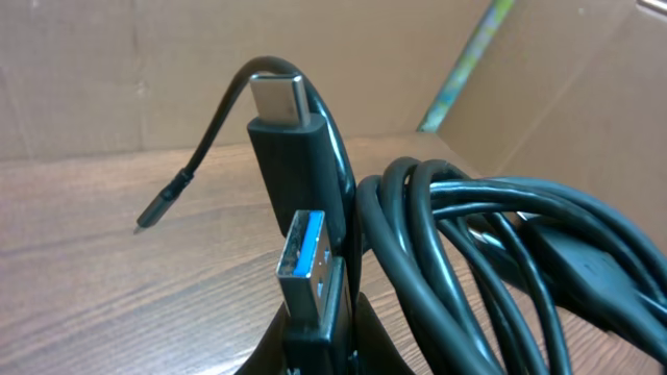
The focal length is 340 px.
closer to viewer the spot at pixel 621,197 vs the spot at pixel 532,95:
the spot at pixel 621,197
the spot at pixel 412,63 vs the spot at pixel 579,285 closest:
the spot at pixel 579,285
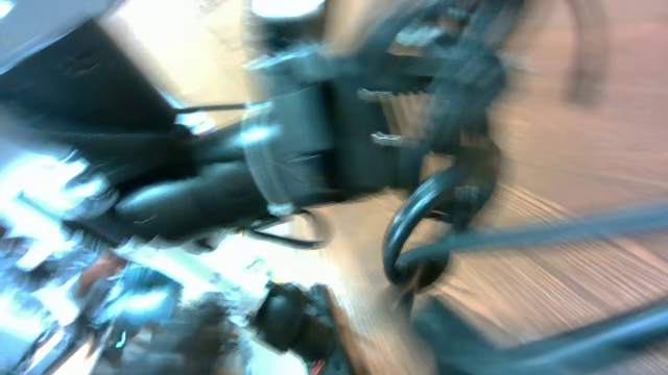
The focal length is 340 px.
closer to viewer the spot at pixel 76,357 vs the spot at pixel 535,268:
the spot at pixel 535,268
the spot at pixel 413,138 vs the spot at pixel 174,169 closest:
the spot at pixel 413,138
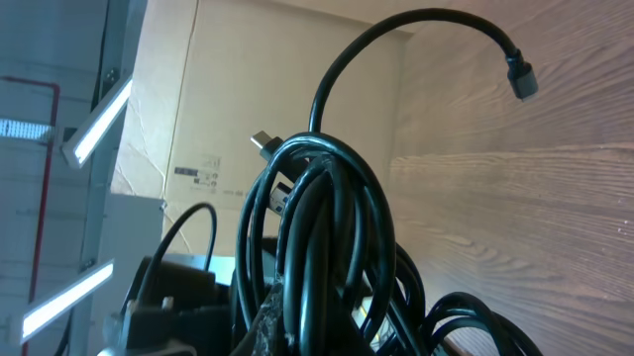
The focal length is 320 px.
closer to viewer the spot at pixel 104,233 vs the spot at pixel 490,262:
the spot at pixel 490,262
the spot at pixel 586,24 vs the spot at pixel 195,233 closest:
the spot at pixel 586,24
